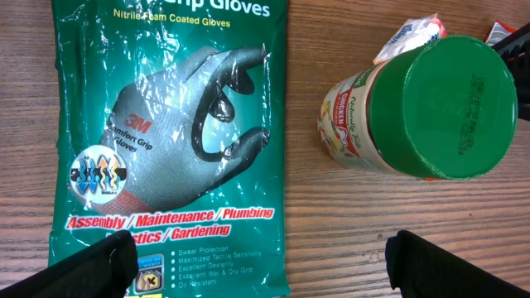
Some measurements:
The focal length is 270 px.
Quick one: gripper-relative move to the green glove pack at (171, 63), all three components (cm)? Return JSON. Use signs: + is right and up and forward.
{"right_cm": -5.4, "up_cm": 4.9, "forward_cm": 9.0}
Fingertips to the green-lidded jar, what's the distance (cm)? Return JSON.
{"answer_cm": 8.5}
